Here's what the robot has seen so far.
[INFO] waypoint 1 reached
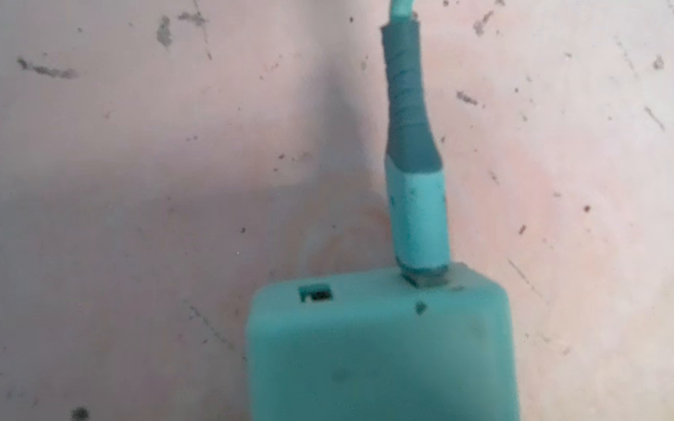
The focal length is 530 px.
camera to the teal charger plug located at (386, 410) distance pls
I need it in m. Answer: 0.076
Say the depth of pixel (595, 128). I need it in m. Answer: 0.110
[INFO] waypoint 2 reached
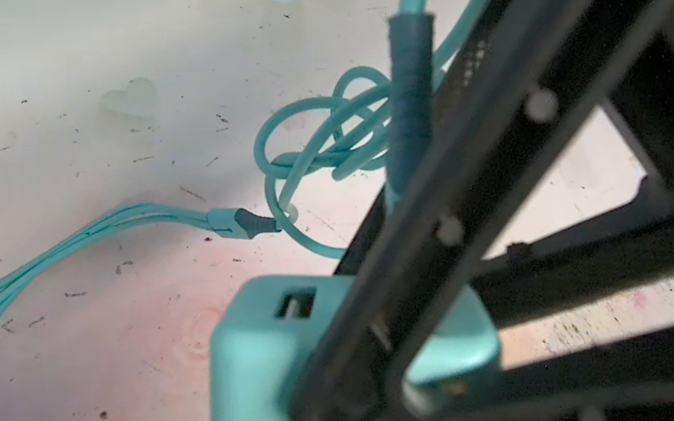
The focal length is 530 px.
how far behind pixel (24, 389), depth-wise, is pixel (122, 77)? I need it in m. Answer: 0.106
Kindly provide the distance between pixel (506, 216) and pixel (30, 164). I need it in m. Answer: 0.318
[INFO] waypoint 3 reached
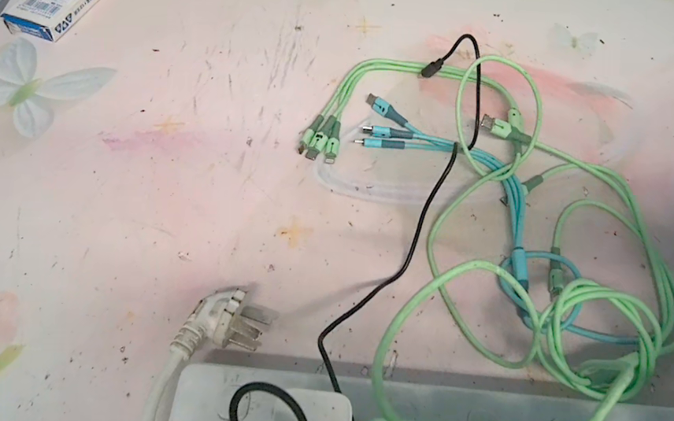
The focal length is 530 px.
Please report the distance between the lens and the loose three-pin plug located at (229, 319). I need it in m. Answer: 0.325
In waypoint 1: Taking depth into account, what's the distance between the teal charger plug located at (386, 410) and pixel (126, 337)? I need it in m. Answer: 0.052
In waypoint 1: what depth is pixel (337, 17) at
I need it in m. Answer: 0.104
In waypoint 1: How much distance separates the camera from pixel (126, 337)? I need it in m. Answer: 0.100
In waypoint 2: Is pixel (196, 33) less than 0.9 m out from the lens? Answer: yes
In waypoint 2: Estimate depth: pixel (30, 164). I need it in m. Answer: 0.308
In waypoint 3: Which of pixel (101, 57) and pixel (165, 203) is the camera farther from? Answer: pixel (101, 57)
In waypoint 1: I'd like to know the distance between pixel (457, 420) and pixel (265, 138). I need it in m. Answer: 0.058
